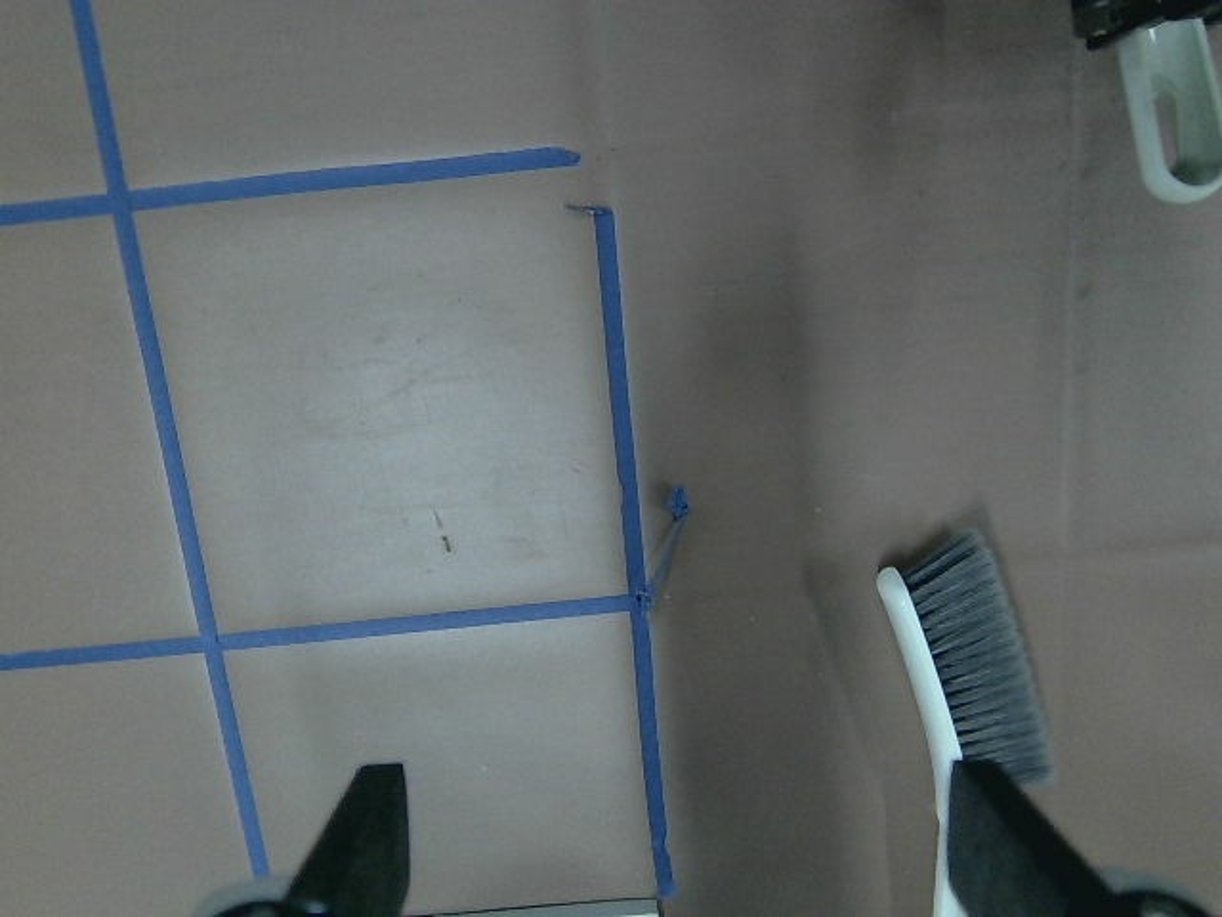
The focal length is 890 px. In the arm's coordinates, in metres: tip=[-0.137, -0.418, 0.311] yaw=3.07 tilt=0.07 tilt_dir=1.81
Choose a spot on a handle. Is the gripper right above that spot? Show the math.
Handle: at (1169, 75)
Going straight down, the gripper lands at: (630, 461)
Error right in the picture ≈ 0.233 m
Error up in the picture ≈ 0.176 m
Picture right, in the arm's axes = (cos(yaw), sin(yaw)) = (cos(3.07), sin(3.07)) = (-0.997, 0.072)
Picture up, in the arm's axes = (-sin(yaw), cos(yaw)) = (-0.072, -0.997)
Move = error right * picture right + error up * picture up = 0.233 * (-0.997, 0.072) + 0.176 * (-0.072, -0.997) = (-0.245, -0.159) m
Target = tip + move = (-0.137, -0.418) + (-0.245, -0.159) = (-0.382, -0.577) m
Distance to move = sqrt((-0.245)^2 + (-0.159)^2) = 0.292 m
Lined up (within 0.02 m)? 0.292 >= 0.02, so no
